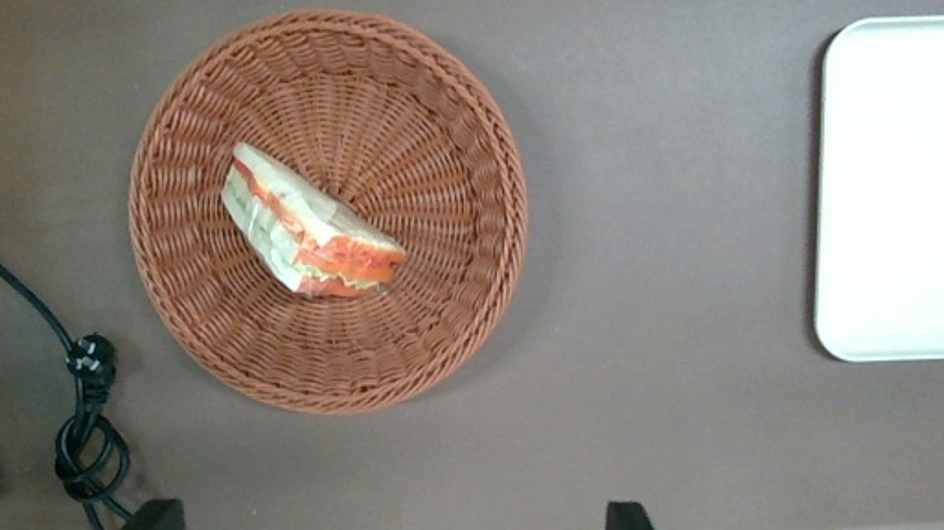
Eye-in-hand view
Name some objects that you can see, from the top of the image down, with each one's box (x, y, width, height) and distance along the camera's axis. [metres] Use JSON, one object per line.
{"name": "brown wicker basket", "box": [131, 11, 395, 401], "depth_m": 0.546}
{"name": "wrapped sandwich", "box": [221, 144, 186, 152], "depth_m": 0.451}

